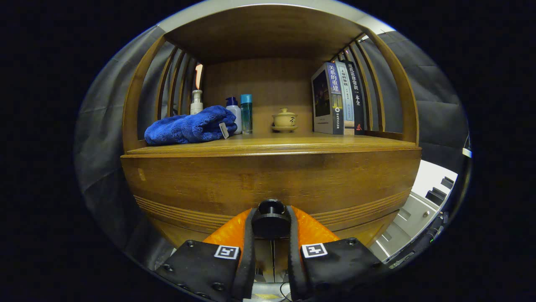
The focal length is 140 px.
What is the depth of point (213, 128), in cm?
24.1
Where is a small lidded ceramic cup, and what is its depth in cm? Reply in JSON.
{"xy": [284, 120], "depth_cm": 41.6}
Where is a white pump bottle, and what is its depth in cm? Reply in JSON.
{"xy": [196, 102], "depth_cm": 38.1}
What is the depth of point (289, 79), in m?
0.46
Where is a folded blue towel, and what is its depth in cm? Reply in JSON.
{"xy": [190, 126], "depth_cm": 18.4}
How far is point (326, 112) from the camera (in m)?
0.36
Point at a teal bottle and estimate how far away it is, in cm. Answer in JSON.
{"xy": [246, 113], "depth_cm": 41.5}
